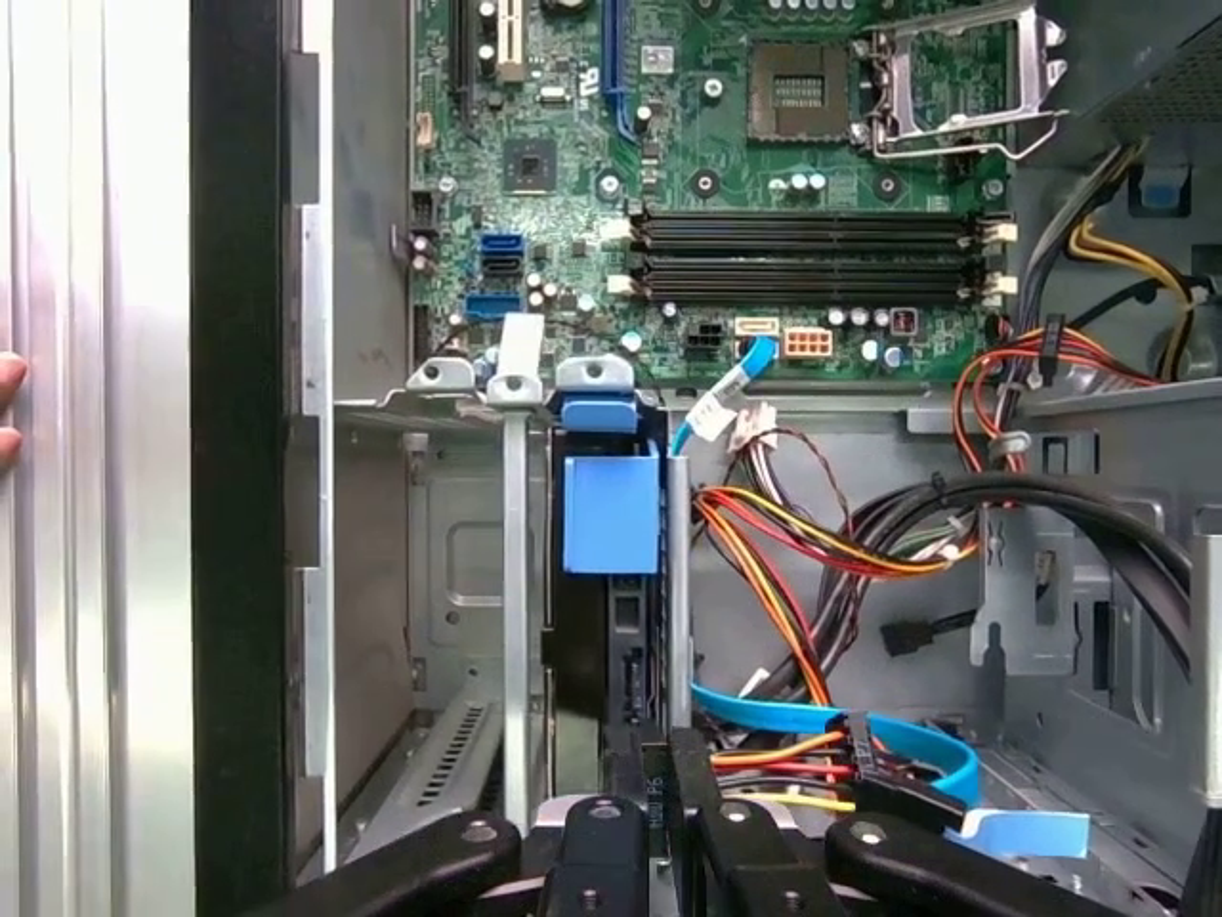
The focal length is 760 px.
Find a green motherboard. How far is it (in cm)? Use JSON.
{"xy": [732, 104], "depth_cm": 31.0}
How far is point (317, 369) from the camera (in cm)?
15.9
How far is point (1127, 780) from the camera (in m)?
0.244
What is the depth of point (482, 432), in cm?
32.4
